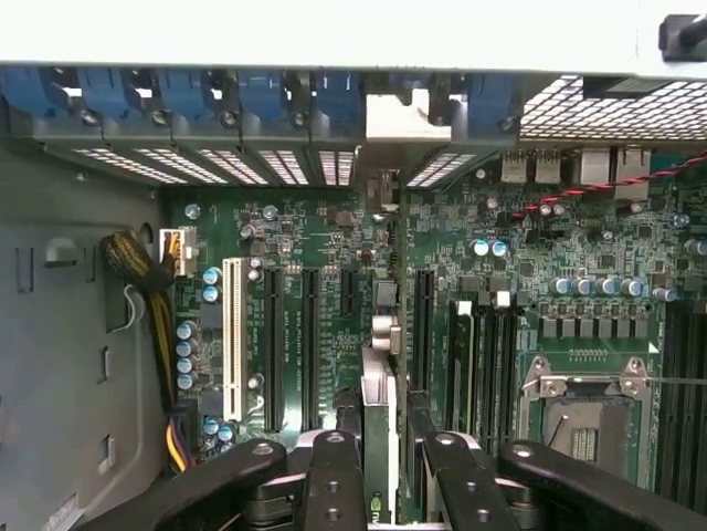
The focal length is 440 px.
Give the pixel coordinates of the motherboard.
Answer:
(333, 277)

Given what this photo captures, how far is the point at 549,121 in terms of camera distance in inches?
6.61

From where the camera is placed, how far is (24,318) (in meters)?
0.13

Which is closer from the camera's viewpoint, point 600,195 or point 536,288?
point 600,195

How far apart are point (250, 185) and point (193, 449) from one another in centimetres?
14.3

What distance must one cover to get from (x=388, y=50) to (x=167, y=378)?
0.674 ft

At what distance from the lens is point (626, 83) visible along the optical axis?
3.80 inches

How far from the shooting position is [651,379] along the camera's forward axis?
0.780 ft

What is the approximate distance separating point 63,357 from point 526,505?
0.505 ft

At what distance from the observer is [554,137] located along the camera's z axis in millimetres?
196

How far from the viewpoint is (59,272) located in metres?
0.15

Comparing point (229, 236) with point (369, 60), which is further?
point (229, 236)

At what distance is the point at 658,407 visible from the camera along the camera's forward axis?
9.73 inches

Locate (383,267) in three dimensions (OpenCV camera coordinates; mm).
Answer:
(17, -2, 237)

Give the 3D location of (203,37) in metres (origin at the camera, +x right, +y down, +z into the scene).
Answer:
(-0.029, -0.046, 0.085)

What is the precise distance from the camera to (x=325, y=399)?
0.790ft

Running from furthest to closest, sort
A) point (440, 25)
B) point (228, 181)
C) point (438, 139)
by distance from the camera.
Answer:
1. point (228, 181)
2. point (438, 139)
3. point (440, 25)

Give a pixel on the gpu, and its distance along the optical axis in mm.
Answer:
(378, 415), 131 mm

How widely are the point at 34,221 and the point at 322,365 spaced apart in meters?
0.15
